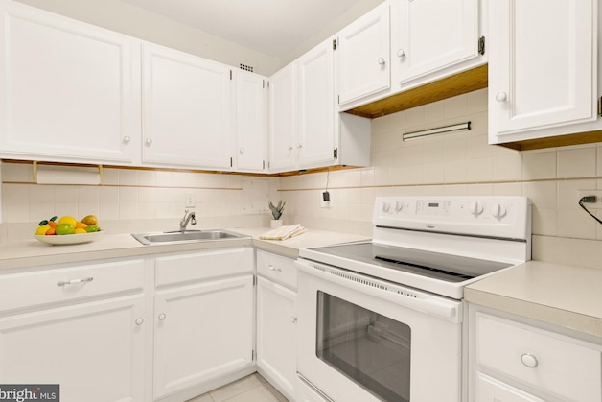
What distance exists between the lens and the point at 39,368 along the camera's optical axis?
1.31m

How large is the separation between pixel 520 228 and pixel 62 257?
6.52 feet

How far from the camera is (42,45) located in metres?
1.55

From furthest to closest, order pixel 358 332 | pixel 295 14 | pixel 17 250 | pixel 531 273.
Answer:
pixel 295 14
pixel 17 250
pixel 358 332
pixel 531 273

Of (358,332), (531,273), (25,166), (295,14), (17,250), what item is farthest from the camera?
(295,14)

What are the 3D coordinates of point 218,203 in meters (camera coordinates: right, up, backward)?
(-0.70, -0.03, -2.47)

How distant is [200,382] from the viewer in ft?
5.70

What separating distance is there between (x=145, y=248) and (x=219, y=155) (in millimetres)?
874

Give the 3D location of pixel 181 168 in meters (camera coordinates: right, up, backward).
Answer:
(-0.82, 0.22, -2.01)

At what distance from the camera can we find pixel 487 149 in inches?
54.6

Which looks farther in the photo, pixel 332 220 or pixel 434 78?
pixel 332 220

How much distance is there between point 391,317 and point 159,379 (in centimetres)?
137

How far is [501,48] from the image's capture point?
3.43 ft

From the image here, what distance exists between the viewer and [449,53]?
1223 mm

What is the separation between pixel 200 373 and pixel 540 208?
6.39 feet

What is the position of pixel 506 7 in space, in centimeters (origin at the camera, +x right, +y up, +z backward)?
(72, 68, -103)

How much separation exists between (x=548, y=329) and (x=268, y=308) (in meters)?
1.42

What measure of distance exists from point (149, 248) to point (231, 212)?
101cm

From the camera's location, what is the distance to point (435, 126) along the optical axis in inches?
63.0

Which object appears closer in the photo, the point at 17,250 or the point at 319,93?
the point at 17,250

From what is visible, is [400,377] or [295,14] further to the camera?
[295,14]

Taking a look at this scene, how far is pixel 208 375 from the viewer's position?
5.79ft

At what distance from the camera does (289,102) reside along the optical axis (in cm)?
216
